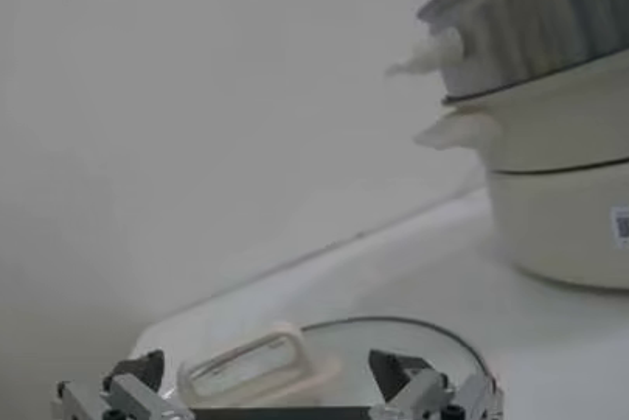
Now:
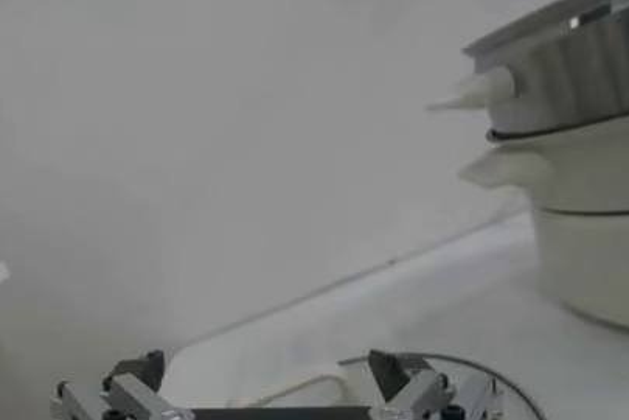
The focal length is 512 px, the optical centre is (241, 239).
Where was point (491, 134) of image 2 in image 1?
[446, 100]
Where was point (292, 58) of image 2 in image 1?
[258, 31]
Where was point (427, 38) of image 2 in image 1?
[393, 11]
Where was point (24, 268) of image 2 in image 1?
out of view
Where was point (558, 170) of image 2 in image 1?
[505, 129]
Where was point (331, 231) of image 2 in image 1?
[298, 205]
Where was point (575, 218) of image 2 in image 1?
[523, 177]
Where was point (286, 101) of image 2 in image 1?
[252, 75]
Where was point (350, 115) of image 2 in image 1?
[316, 89]
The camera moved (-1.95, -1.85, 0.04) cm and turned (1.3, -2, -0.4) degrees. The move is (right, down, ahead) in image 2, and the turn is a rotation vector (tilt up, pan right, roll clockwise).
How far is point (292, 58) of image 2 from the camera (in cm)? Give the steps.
Match in image 1: (258, 31)
Lens distortion: small
Corrected for the turn = (258, 31) rotated by (-1.3, 2, 0.4) degrees = (277, 44)
Shift in x = 277 - 292 = -15 px
Pixels from centre = 277 - 241 = 36 px
Depth = (focal length · move right - pixels from centre · move ahead) / shift = (512 · (-1.95) - 36 · 0.04) / (-15) = (-998.4 - 1.44) / (-15) = -999.84 / (-15) = 66.7 cm
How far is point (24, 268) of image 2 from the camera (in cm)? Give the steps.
Match in image 1: out of view, so can't triangulate
Depth ≈ 72.8 cm
